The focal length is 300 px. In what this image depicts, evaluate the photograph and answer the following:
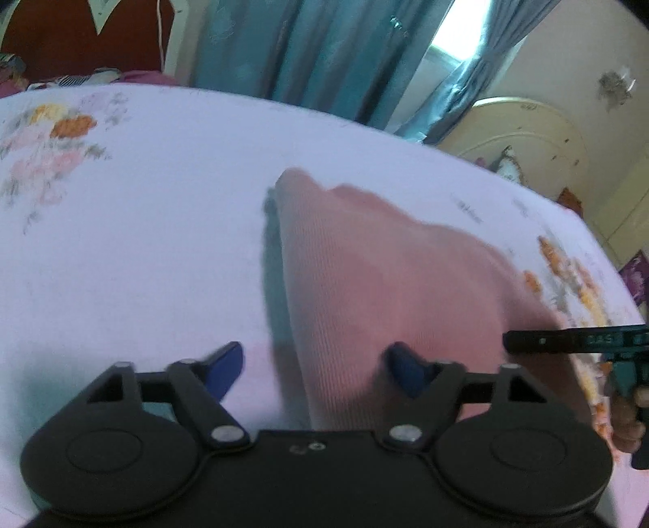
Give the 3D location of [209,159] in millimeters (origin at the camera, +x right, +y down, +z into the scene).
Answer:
(-90, -97, 226)

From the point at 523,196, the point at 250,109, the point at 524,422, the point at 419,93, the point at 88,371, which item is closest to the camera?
the point at 524,422

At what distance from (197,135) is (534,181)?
203.9cm

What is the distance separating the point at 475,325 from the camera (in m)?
0.189

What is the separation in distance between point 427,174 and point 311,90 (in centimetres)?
95.8

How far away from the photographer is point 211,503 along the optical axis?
0.136ft

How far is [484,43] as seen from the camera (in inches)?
34.94

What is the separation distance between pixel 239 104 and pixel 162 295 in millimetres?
294

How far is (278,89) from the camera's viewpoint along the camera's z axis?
1.040m

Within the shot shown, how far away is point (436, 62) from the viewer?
106.3 cm

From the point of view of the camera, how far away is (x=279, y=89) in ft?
3.408

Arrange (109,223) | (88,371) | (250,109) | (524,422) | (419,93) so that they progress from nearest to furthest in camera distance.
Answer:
(524,422), (88,371), (109,223), (250,109), (419,93)

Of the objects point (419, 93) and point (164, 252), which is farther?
point (419, 93)

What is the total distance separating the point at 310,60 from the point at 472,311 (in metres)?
1.194

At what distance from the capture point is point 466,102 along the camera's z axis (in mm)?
1106

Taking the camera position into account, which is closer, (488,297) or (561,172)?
(488,297)

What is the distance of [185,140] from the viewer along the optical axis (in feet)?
0.770

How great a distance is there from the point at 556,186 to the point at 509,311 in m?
2.126

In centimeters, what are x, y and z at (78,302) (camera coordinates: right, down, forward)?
(-11.9, 1.3, 11.4)

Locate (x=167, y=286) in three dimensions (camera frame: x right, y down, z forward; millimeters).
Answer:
(-78, 5, 142)

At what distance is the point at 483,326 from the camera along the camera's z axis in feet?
0.633

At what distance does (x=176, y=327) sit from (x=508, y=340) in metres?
0.222

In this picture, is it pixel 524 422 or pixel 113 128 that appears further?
pixel 113 128
